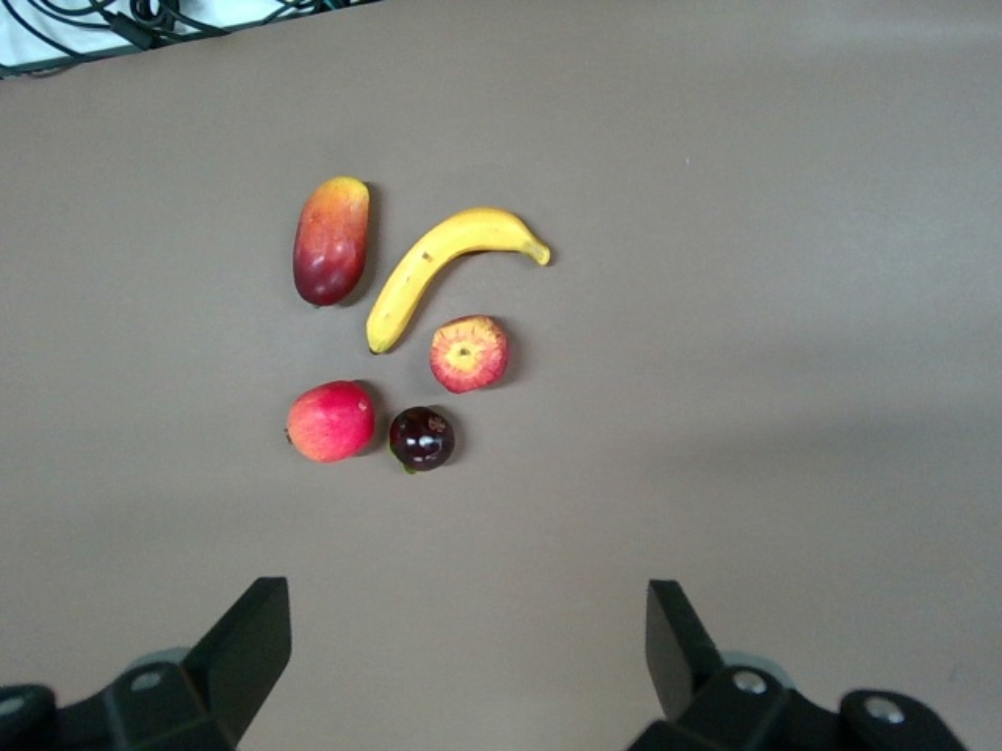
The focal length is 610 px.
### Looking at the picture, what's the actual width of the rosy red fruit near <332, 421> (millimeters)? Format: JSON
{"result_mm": 81}

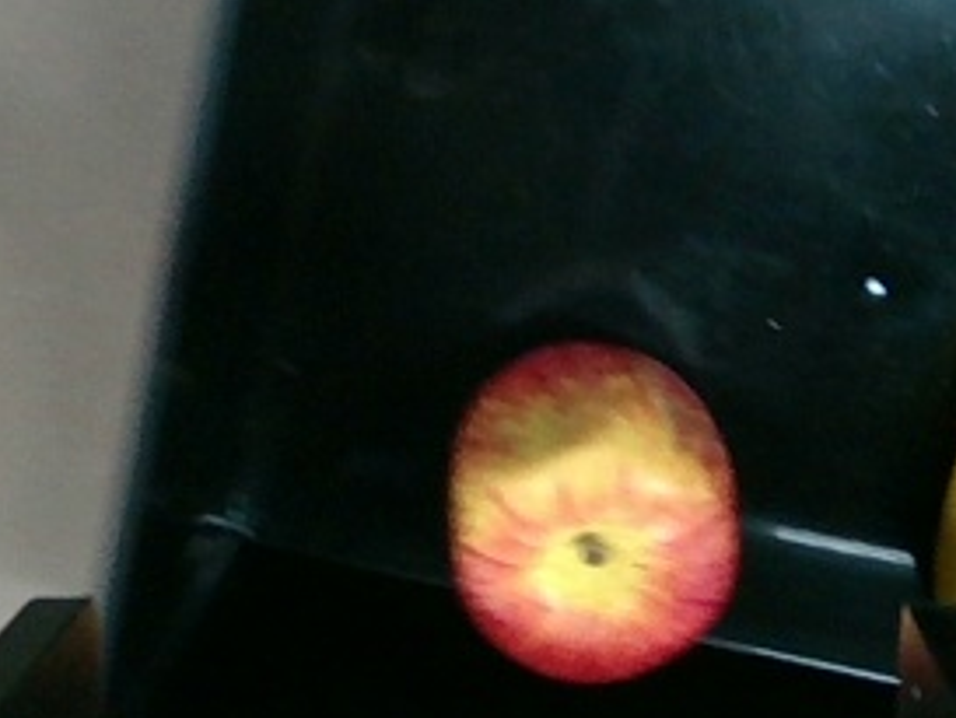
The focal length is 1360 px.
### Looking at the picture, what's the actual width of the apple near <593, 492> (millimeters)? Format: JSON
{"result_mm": 65}

